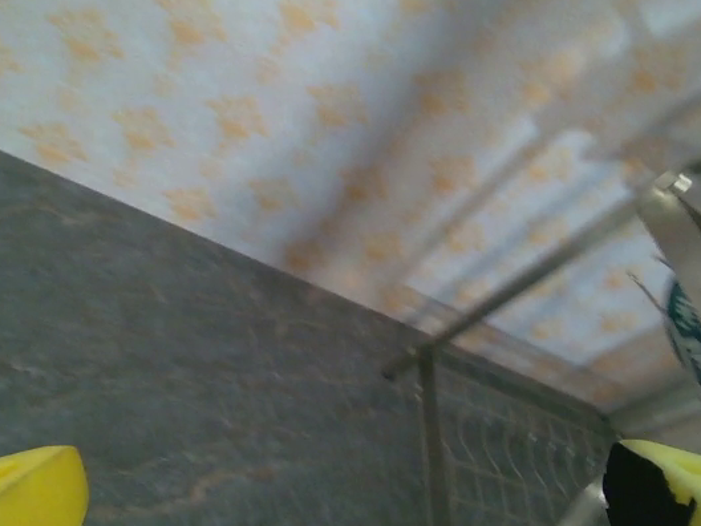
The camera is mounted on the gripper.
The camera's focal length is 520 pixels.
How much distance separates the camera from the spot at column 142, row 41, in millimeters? Around 443 mm.
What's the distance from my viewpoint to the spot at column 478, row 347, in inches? Around 29.9 in.
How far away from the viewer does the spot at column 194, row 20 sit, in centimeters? Around 43.1 cm.
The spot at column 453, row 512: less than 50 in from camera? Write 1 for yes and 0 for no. 1
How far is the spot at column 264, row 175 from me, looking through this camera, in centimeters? Around 54.3 cm.
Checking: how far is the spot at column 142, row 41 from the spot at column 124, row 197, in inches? Around 7.0 in.
